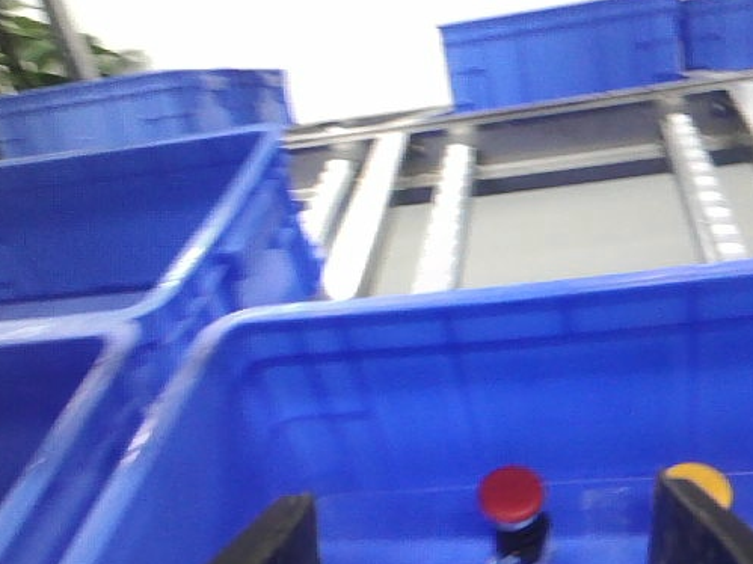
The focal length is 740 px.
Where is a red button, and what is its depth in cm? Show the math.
Position in the image: (510, 490)
Edge pixels: (479, 494), (542, 494)
Size in the image = 542 - 479 = 63 px
Real size ~ 3.6 cm
Depth = focal length * real size / size in the image = 740 * 3.6 / 63 = 42.3 cm
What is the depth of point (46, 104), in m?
1.49
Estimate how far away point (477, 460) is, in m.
0.50
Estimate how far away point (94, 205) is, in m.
0.78
